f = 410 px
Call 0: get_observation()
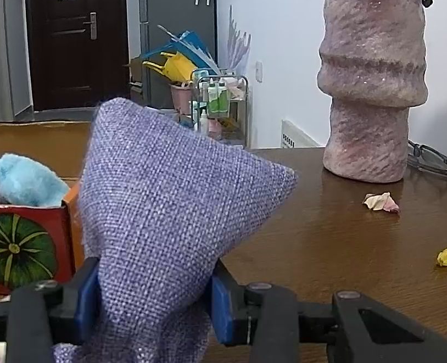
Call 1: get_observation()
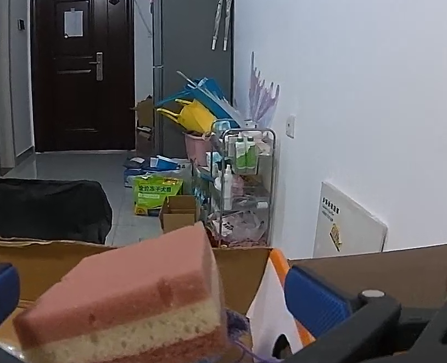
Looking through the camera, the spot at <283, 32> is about 171.7 cm away.
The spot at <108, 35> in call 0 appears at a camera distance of 423.7 cm.
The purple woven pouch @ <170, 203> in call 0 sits 12.8 cm from the camera.
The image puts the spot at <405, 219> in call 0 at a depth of 37.6 cm.
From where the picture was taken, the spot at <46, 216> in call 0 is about 21.8 cm away.
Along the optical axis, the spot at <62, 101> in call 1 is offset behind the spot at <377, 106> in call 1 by 320.4 cm.
